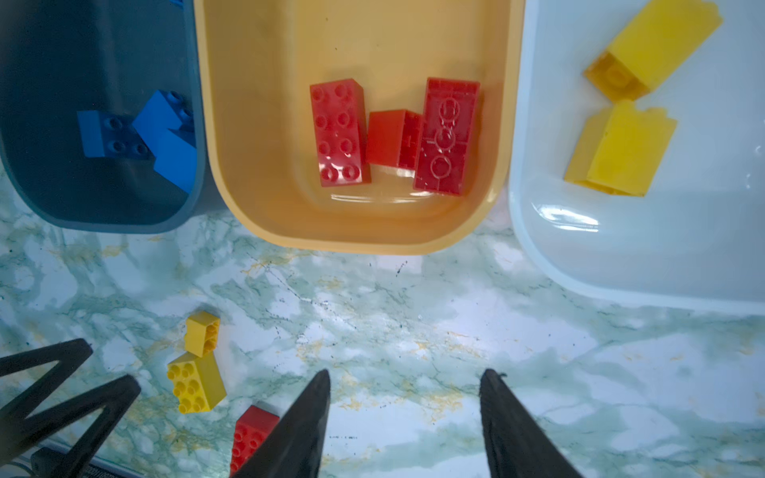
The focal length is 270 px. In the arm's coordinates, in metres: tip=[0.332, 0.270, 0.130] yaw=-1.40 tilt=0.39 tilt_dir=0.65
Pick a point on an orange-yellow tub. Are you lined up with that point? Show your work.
Orange-yellow tub: pixel (275, 47)
Going straight down, the gripper lands at: (425, 283)
Gap right in the image ≈ -0.107 m
Gap up in the image ≈ 0.161 m
Image right, in the arm's axes = (cos(yaw), sin(yaw)) = (cos(-1.40), sin(-1.40)) = (0.170, -0.985)
Image up, in the arm's axes = (-sin(yaw), cos(yaw)) = (0.985, 0.170)
Move = gap right × image right + gap up × image up = -0.107 × (0.170, -0.985) + 0.161 × (0.985, 0.170) = (0.140, 0.133) m
New position = tip + move = (0.332, 0.270) + (0.140, 0.133) = (0.472, 0.403) m
Length of the move = √(0.140² + 0.133²) = 0.193 m
Lined up (within 0.02 m)? 0.193 ≥ 0.02, so no
